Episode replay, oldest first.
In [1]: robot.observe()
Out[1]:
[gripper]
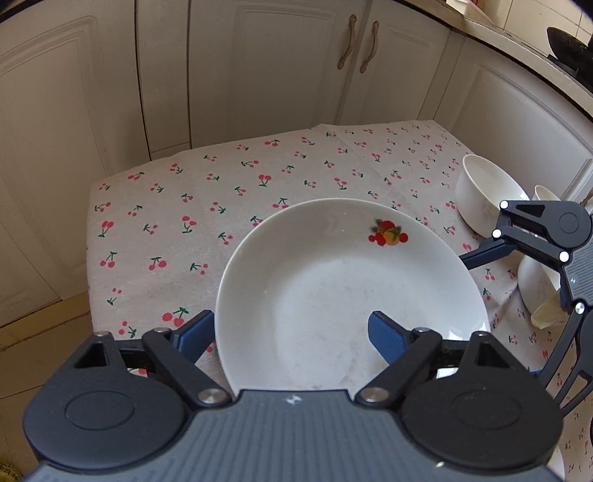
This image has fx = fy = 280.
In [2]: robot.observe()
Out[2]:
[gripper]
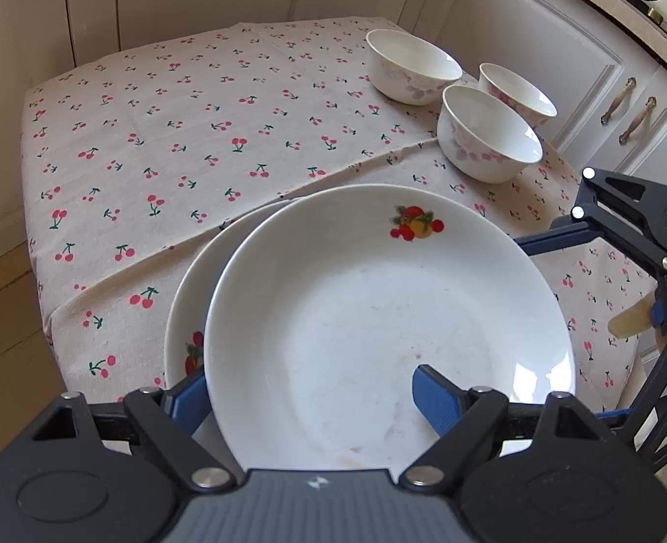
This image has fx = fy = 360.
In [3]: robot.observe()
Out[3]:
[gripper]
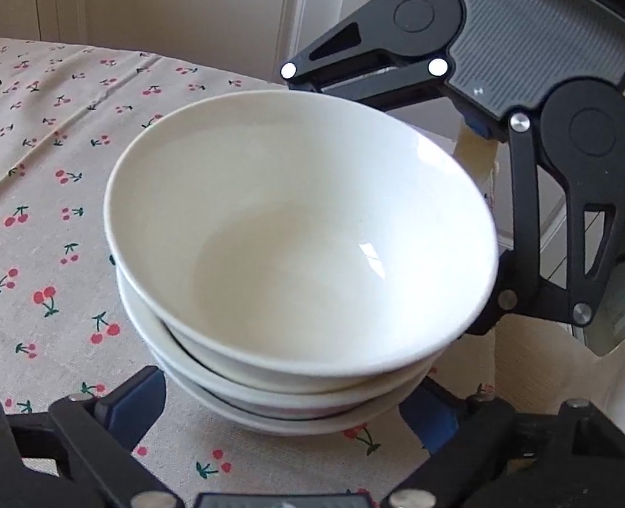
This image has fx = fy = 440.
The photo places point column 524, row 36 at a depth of 13.8 centimetres.
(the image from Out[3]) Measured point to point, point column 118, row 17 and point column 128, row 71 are 53.0 centimetres apart.
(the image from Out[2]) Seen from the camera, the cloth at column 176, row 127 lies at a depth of 26.7 centimetres.
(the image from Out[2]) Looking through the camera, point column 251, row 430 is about 12.4 centimetres away.
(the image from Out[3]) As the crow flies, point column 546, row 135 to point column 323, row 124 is 8.1 centimetres.
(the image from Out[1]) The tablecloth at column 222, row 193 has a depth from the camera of 23.3 centimetres.
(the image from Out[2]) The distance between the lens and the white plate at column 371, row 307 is 17.8 centimetres.
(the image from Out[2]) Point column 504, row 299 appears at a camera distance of 18.5 centimetres.
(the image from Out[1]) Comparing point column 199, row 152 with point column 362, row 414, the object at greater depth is point column 199, row 152.
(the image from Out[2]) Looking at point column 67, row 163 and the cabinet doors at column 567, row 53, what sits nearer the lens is point column 67, row 163.
